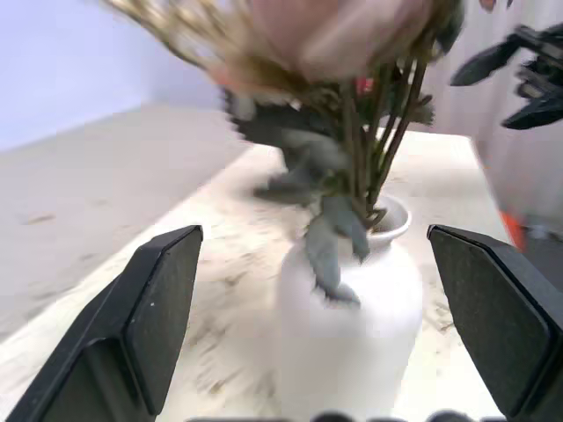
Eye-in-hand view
| the spot at pixel (435, 357) depth from viewpoint | 0.244 m. |
| distance camera to the spot at pixel (186, 361) | 0.237 m. |
| the spot at pixel (459, 269) distance from the spot at pixel (435, 357) | 0.189 m. |
| depth offset the spot at pixel (285, 399) relative to the spot at pixel (459, 269) | 0.107 m. |
| real distance the spot at pixel (186, 361) to the spot at pixel (388, 274) | 0.162 m. |
